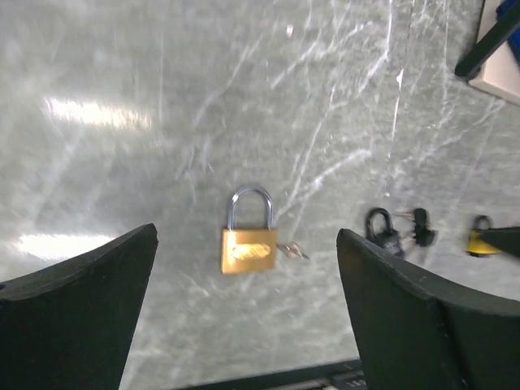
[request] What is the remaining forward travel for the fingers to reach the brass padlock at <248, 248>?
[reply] 10.6 cm.
